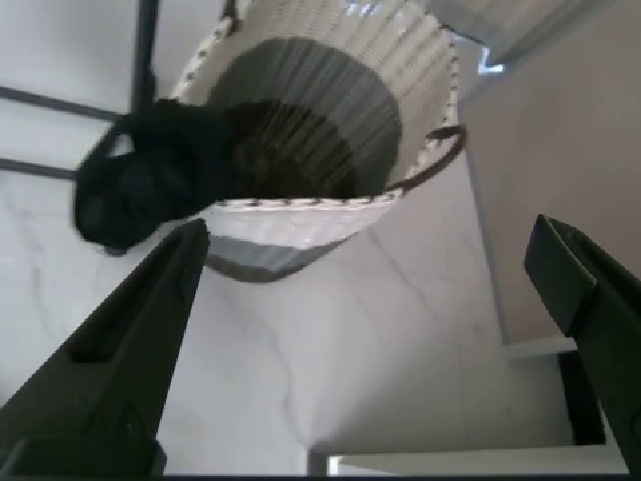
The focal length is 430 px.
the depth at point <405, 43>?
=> It's roughly 29.5 inches from the lens.
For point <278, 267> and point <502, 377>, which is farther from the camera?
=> That would be point <502, 377>.
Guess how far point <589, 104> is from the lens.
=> It's 39.6 inches away.
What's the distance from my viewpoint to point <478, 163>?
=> Depth: 50.2 inches.
